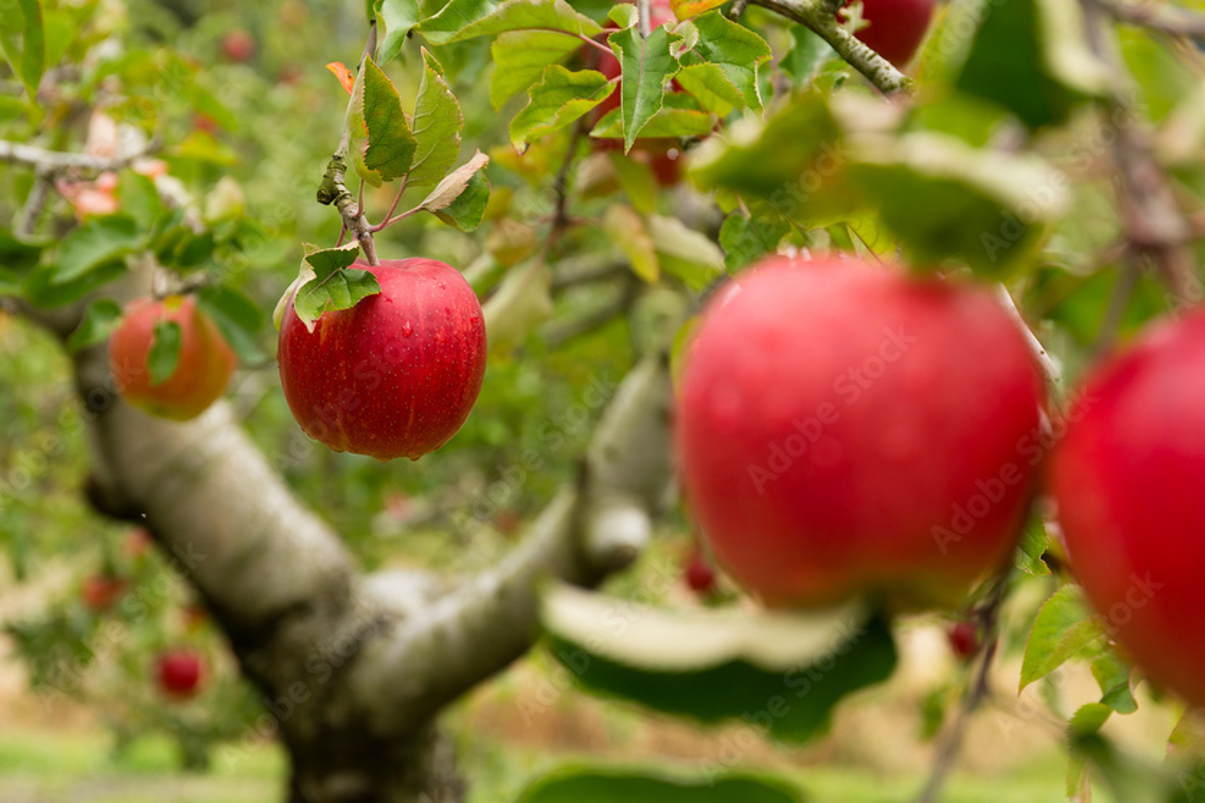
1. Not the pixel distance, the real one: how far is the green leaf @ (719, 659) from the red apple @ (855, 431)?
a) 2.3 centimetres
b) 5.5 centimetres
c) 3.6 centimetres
b) 5.5 centimetres
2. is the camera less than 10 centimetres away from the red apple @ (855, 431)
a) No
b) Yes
a) No
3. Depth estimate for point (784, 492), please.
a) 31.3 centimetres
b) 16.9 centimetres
a) 31.3 centimetres
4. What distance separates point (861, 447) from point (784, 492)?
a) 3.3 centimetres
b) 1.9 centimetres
b) 1.9 centimetres
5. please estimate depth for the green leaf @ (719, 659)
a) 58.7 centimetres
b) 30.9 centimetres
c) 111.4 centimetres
b) 30.9 centimetres
